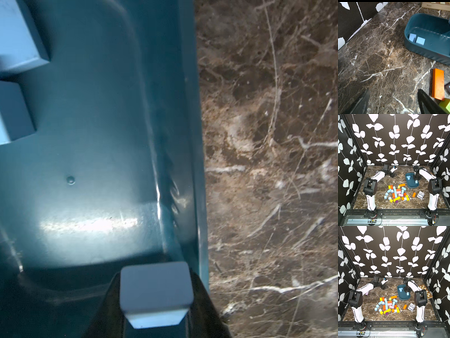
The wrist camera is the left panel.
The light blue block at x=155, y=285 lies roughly twenty-one millimetres from the fingertips.
